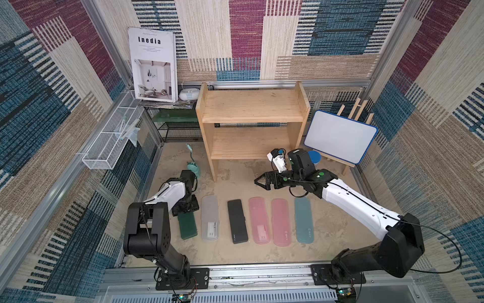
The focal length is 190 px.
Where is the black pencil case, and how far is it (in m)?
(238, 226), 0.864 m
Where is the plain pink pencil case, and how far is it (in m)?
(280, 216), 0.910 m
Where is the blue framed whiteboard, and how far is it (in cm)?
(326, 130), 95.0 cm
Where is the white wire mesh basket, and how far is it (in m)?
(104, 154), 0.715 m
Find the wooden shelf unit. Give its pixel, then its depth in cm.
(234, 124), 119.3 cm
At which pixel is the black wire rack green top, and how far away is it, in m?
(174, 125), 1.171 m
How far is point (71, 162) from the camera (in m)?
0.621
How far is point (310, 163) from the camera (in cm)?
62.5
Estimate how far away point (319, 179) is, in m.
0.581
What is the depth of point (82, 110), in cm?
68.0
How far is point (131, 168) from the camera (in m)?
0.968
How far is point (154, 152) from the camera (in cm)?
122.8
